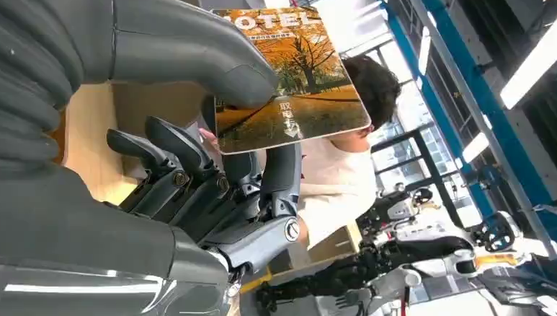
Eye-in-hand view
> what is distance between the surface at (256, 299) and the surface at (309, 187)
1.46 metres
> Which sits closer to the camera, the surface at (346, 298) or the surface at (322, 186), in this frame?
the surface at (322, 186)
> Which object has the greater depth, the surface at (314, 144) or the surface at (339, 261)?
the surface at (339, 261)
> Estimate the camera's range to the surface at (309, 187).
0.94 metres
